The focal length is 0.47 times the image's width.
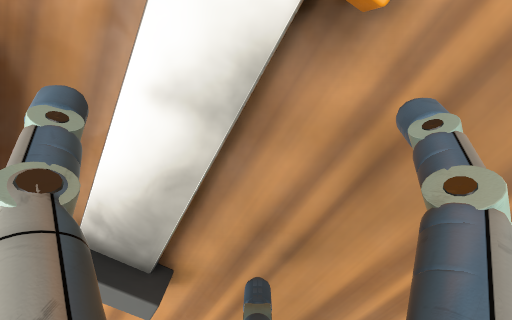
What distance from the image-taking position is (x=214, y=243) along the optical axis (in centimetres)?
20.5

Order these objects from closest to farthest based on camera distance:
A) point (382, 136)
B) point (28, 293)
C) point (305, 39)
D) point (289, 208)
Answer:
point (28, 293)
point (305, 39)
point (382, 136)
point (289, 208)

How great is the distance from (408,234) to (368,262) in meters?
0.039

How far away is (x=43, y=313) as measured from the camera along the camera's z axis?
4.4 centimetres

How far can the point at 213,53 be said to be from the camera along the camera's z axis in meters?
0.127

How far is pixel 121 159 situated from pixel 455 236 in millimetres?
169

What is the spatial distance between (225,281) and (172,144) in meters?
0.143

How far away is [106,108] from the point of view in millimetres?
159

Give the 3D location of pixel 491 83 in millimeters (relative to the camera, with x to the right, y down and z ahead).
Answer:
(129, -42, 135)

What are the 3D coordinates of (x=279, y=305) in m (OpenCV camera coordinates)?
(0.022, 0.138, 0.235)

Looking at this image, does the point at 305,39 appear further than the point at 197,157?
No

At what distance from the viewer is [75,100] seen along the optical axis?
0.099 meters

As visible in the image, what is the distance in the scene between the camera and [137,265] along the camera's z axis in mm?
205

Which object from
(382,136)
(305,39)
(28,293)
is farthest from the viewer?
(382,136)

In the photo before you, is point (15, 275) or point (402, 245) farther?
point (402, 245)

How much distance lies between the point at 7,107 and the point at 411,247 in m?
0.304

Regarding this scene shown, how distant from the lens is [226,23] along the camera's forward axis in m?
0.120

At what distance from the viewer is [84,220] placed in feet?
0.612

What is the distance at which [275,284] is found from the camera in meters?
0.222

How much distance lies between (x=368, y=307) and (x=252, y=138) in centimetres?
19.4

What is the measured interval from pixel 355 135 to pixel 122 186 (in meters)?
0.158

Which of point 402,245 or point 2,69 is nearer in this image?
point 2,69

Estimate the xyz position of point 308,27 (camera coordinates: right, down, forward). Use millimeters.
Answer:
(28, -70, 130)
